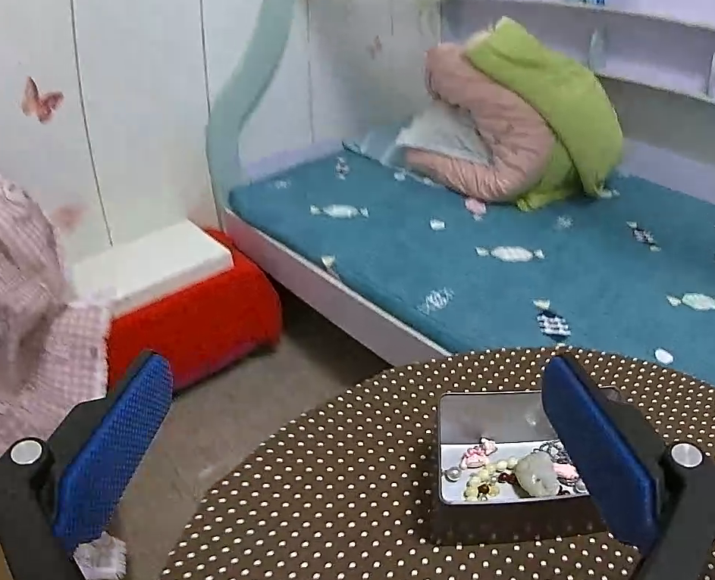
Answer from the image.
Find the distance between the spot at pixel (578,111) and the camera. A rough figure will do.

1.2 meters.

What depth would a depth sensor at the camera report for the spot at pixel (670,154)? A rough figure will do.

It's 1.4 meters away.

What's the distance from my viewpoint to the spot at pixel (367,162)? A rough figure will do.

About 1.6 meters.

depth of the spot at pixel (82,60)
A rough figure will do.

1.0 meters, roughly.

